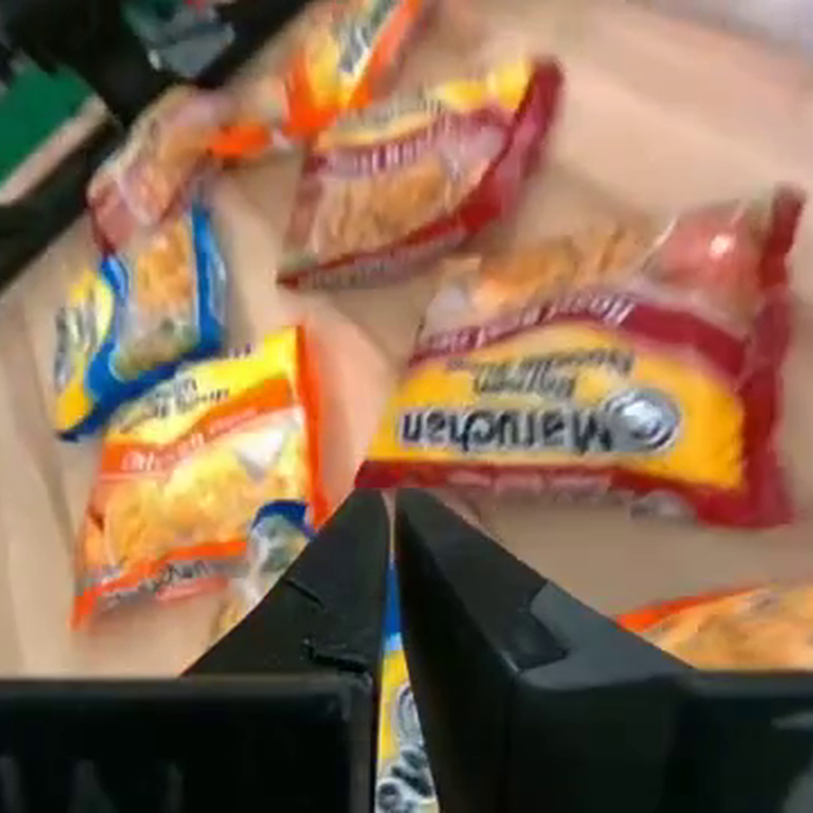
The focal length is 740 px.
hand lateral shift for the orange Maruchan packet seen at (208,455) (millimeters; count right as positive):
-63
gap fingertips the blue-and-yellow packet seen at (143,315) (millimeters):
310
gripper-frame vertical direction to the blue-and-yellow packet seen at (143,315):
down
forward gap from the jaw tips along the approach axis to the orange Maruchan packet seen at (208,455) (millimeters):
194
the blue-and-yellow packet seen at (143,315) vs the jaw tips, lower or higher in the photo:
higher
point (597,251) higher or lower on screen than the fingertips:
higher
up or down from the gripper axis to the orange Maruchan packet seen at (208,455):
down
